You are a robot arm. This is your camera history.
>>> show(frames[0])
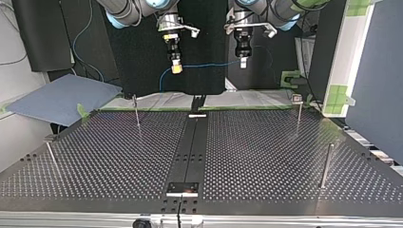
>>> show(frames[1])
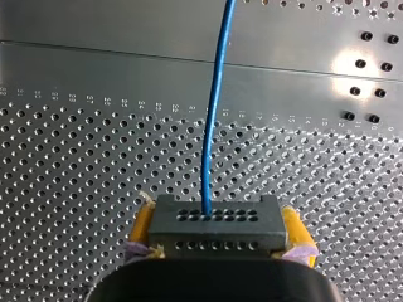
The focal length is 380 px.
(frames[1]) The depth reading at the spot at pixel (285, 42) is 42.6cm.
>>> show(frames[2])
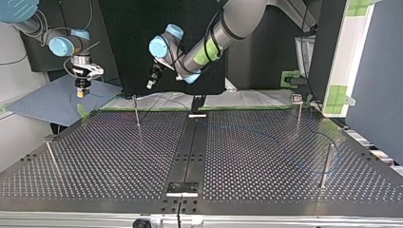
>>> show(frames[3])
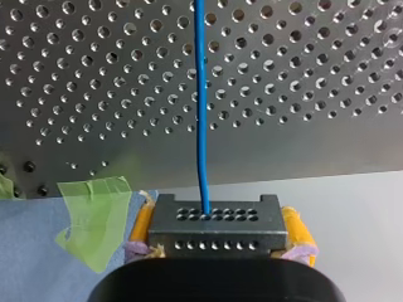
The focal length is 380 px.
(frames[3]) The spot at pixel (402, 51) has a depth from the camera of 28.6cm.
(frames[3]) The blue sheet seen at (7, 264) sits 49.4cm from the camera.
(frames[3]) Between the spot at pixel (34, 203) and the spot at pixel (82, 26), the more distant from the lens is the spot at pixel (34, 203).
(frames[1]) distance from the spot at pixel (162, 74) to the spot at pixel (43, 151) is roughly 17.4cm
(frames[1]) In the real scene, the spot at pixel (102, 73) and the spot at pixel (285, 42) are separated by 21.0cm, point to point.
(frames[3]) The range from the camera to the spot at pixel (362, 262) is 59.5cm.
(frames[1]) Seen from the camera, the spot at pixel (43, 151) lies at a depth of 46.8cm.
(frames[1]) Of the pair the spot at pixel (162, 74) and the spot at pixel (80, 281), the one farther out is the spot at pixel (80, 281).
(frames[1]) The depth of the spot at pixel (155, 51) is 43.2cm.
